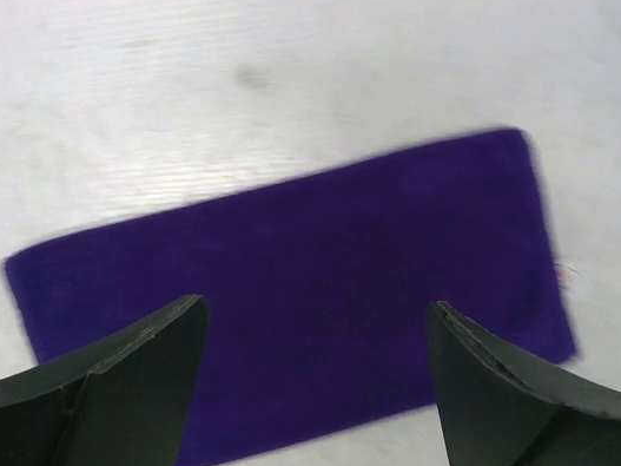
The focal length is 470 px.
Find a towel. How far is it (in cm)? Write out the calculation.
Location: (298, 287)
Edge pixels: (261, 187), (324, 434)
Span in pixels = √((324 - 261)² + (434 - 187)²) = 255 px
Physical span ≈ 15.0 cm
Distance = focal length × physical span / span in pixels = 470 × 15.0 / 255 = 27.6 cm
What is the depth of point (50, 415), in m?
0.069
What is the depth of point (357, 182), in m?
0.264
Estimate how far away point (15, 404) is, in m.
0.066
